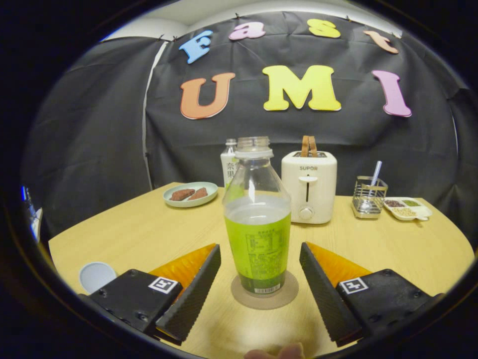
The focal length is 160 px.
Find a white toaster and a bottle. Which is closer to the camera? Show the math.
White toaster: pixel (308, 172), depth: about 34.3 cm
Bottle: pixel (257, 207), depth: about 13.2 cm
Depths: 13.2 < 34.3
Closer to the camera: bottle
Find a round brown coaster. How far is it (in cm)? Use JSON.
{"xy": [281, 299], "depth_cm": 16.3}
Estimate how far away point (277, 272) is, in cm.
15.4
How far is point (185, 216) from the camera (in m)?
0.432
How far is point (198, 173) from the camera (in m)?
0.756
